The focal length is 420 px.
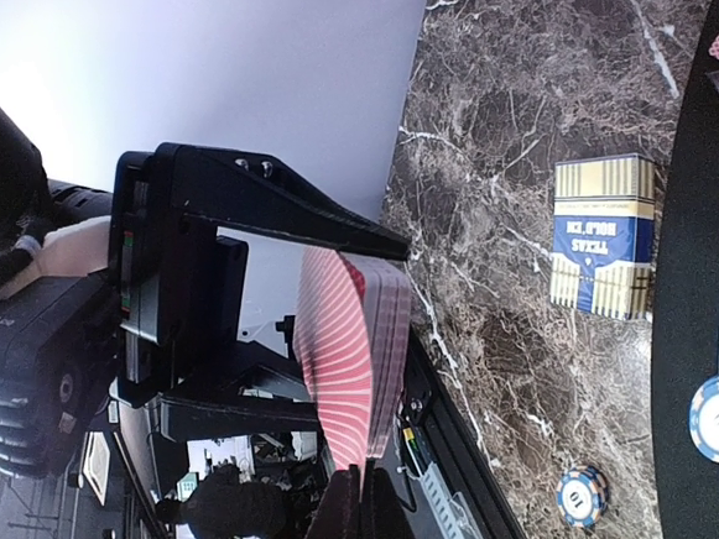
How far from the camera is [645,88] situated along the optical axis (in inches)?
7.53

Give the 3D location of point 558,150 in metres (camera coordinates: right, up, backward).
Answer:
(0.140, 0.084, -0.268)

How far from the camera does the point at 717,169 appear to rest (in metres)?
0.153

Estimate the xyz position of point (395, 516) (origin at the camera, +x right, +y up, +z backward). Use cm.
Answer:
(0.7, -4.5, -6.9)

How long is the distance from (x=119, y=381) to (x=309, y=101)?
471mm

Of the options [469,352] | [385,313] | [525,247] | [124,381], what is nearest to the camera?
[385,313]

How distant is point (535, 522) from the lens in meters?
0.270

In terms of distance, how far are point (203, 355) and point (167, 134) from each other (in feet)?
1.441

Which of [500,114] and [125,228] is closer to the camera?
[125,228]

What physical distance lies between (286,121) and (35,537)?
486.1 centimetres

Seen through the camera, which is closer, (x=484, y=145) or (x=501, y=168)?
(x=501, y=168)

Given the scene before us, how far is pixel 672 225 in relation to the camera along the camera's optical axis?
18.1cm

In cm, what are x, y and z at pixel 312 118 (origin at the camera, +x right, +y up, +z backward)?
(-6.3, 20.5, -54.6)

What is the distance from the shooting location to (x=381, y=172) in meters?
0.614

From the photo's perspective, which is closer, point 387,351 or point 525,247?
point 387,351

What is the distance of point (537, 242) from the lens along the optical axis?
0.293m

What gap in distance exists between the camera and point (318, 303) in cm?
15.8

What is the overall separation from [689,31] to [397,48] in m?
0.418

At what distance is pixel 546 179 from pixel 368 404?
0.781 feet

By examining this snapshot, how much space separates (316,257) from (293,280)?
0.539 m

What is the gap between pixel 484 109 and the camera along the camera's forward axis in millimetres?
352

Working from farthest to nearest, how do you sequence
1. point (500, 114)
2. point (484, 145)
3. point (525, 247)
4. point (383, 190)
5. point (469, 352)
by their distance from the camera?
point (383, 190) → point (469, 352) → point (484, 145) → point (500, 114) → point (525, 247)

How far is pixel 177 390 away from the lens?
146 millimetres
